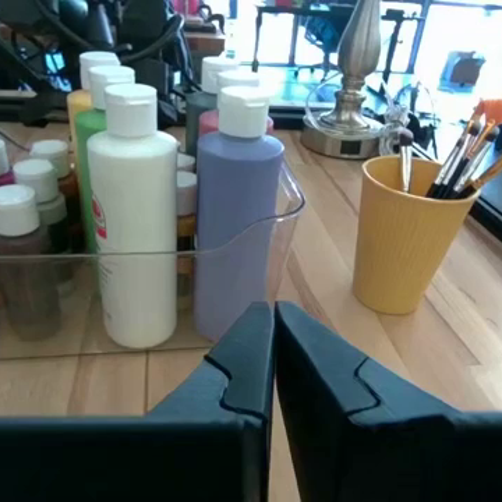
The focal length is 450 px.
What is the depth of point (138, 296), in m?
0.271
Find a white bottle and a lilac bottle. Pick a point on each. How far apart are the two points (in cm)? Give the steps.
White bottle: at (131, 151), depth ≈ 22.9 cm
Lilac bottle: at (239, 154), depth ≈ 24.2 cm
Offset in the image plane ≈ 5.5 cm
Depth offset = 24.2 - 22.9 = 1.3 cm
Distance = √(offset in the image plane² + depth offset²) = √(5.5² + 1.3²) = 5.7 cm
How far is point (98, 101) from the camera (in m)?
0.270
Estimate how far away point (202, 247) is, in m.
0.277
